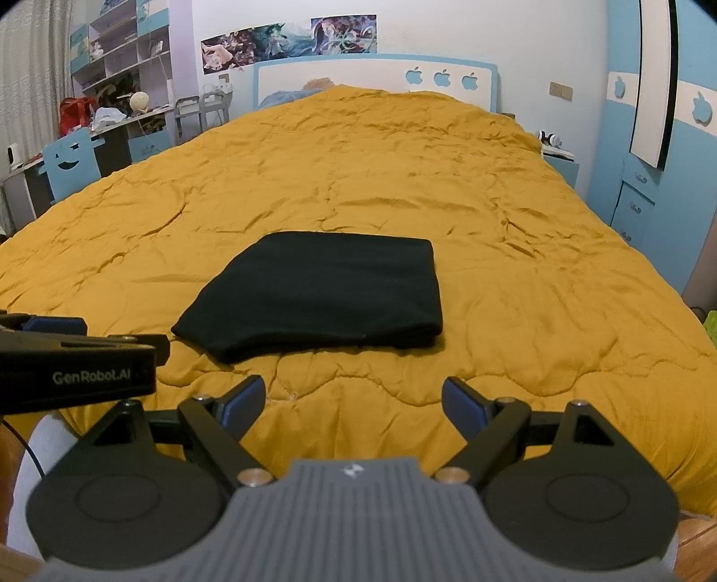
- If I'm looking through this camera, how far away is the surface at (406, 312)?
Options: 9.5 centimetres | 13.7 centimetres | 19.8 centimetres | 28.6 centimetres
- 28.6 centimetres
- depth from camera for the surface at (542, 341)
Options: 27.4 centimetres | 7.9 centimetres | 14.7 centimetres
- 27.4 centimetres
- Give the 3D distance separating the surface at (190, 314) and the surface at (406, 312).
Options: 10.8 centimetres | 40.0 centimetres | 20.8 centimetres
- 20.8 centimetres
- I want to know how far the surface at (629, 203) is from the camera.
Options: 137.9 centimetres | 205.7 centimetres
- 137.9 centimetres
- How much distance separates the camera from the surface at (248, 260)?
Options: 38.4 centimetres | 66.7 centimetres
- 38.4 centimetres
